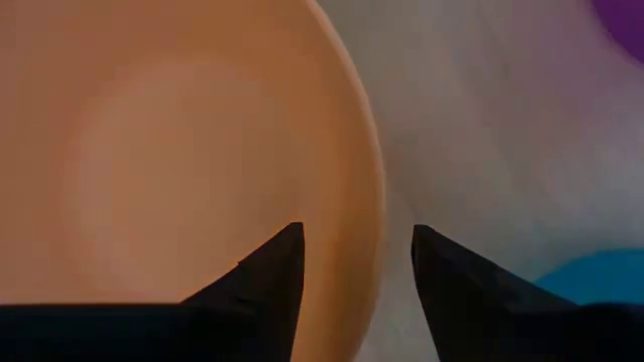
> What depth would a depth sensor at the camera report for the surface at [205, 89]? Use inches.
Depth: 5.8 inches.
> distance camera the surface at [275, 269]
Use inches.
It's 2.8 inches away.
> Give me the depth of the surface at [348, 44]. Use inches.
Approximately 5.9 inches.
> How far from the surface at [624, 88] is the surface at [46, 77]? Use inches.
My estimate is 9.6 inches.
